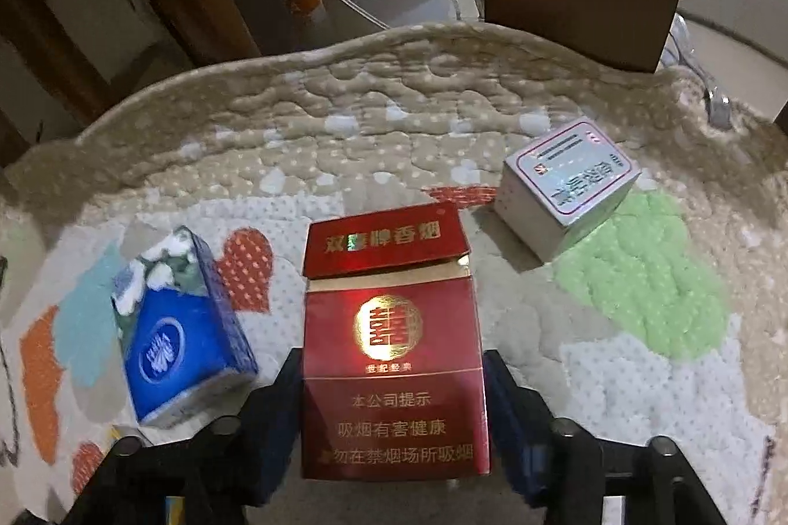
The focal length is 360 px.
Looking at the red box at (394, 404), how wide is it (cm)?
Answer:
around 5.4 cm
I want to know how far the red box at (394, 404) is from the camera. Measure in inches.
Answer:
around 3.8 in
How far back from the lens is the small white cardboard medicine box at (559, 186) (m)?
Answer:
around 0.112 m
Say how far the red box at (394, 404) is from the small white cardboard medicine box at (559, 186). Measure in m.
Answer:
around 0.089 m
